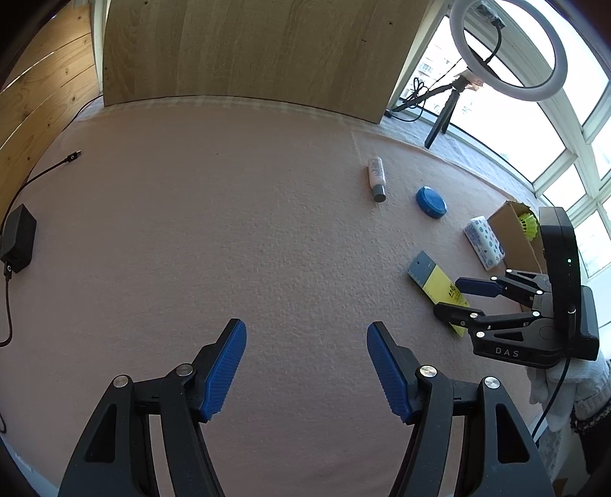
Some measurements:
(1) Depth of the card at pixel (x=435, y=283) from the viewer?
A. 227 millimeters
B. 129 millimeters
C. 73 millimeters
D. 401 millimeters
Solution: A. 227 millimeters
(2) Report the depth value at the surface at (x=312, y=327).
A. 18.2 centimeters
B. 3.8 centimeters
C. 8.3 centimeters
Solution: A. 18.2 centimeters
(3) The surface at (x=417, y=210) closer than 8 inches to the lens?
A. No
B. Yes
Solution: A. No
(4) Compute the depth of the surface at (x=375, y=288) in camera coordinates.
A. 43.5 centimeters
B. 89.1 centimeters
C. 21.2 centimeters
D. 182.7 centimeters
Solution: C. 21.2 centimeters
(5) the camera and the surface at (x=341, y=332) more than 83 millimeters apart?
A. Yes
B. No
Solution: A. Yes
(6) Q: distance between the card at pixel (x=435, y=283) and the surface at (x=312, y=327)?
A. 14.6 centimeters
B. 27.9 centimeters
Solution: A. 14.6 centimeters
